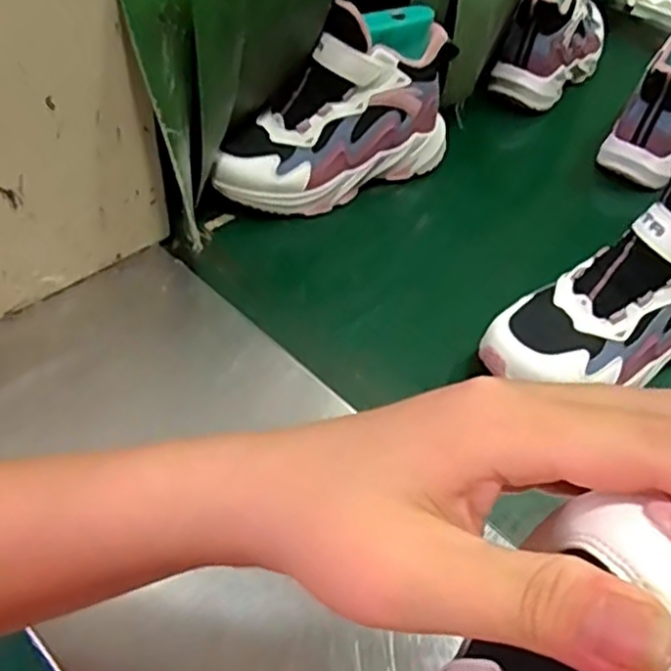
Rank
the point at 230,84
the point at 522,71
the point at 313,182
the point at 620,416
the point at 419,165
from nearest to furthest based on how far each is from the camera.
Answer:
the point at 620,416
the point at 230,84
the point at 313,182
the point at 419,165
the point at 522,71

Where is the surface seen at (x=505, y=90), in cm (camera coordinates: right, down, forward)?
(19.4, -27.9, 80.7)

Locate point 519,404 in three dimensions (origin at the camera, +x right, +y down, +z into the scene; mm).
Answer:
(45, 17, 168)

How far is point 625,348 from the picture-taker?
51.7cm

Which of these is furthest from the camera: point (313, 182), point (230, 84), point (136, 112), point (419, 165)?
point (419, 165)

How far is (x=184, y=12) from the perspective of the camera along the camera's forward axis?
0.485m

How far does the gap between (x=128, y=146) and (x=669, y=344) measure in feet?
1.429

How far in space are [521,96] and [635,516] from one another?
733mm

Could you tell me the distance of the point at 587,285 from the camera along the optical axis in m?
0.527

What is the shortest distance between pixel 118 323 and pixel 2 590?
0.996 ft

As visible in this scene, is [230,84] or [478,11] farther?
[478,11]

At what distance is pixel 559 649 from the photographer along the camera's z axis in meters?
0.145

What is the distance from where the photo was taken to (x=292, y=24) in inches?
23.06

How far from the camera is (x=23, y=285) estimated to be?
20.16 inches

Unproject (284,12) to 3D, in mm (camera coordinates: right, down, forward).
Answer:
(-40, -255, 567)

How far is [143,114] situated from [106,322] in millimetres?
150

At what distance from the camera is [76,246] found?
1.731ft

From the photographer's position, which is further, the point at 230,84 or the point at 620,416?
the point at 230,84

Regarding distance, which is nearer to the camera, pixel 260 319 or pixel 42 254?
pixel 42 254

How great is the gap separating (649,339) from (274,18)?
38.3 centimetres

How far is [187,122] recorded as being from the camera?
0.534 metres

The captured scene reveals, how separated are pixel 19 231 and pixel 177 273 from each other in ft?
0.395

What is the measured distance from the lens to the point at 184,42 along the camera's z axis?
496 millimetres
